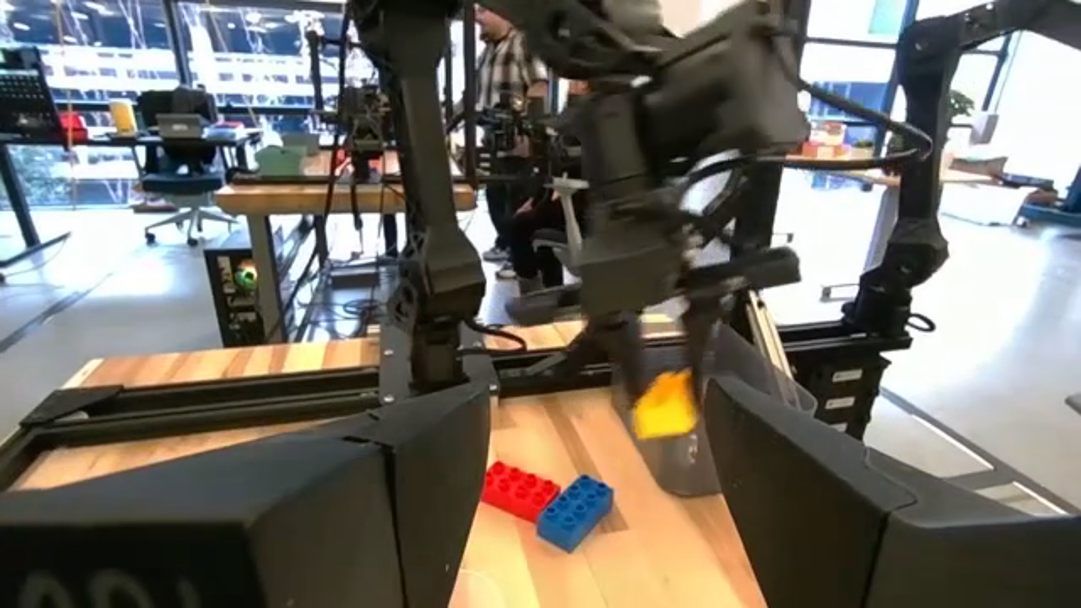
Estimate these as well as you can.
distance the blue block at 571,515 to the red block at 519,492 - 2in
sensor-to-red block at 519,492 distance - 17in
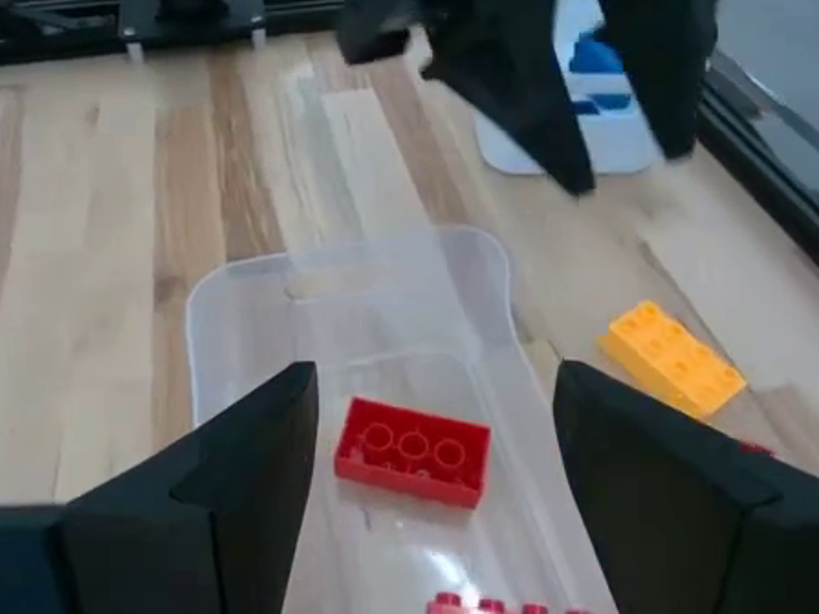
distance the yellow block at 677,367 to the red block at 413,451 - 6in
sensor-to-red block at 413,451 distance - 11in
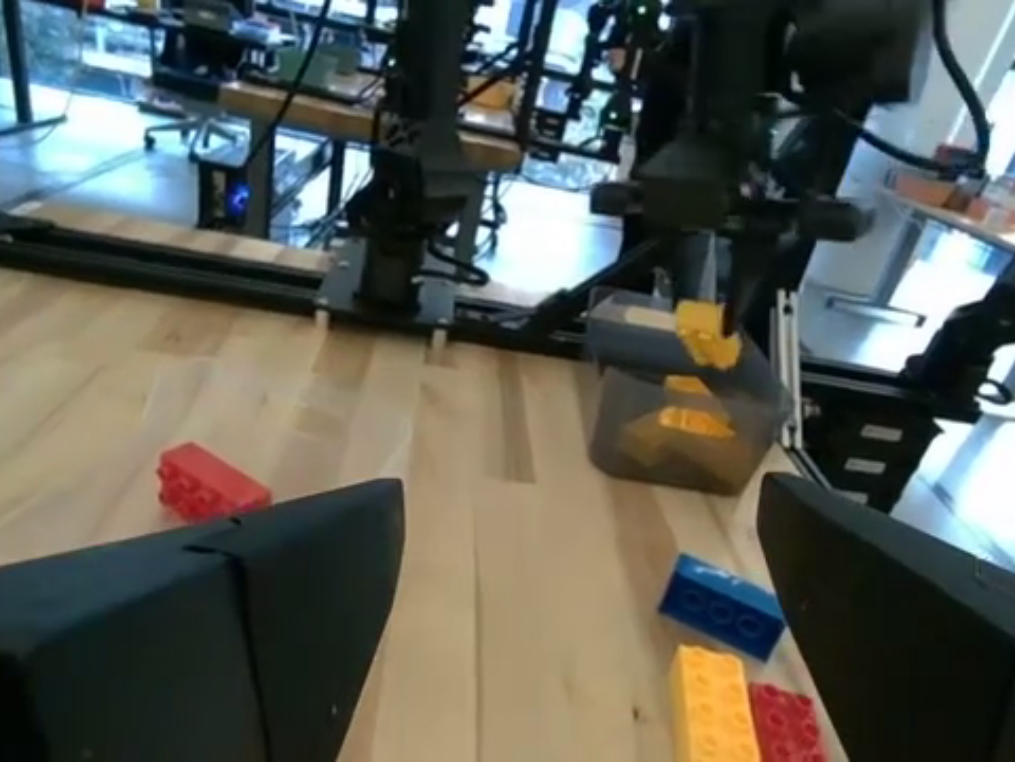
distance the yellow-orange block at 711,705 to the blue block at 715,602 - 3in
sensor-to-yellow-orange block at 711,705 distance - 12in
